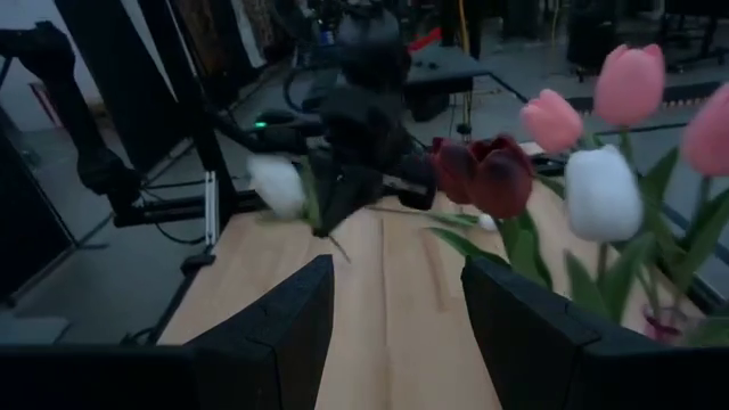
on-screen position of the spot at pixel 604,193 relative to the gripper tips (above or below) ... above
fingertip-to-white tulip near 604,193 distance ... 118 millimeters
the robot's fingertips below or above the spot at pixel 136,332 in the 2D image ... above
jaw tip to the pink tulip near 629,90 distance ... 199 millimeters
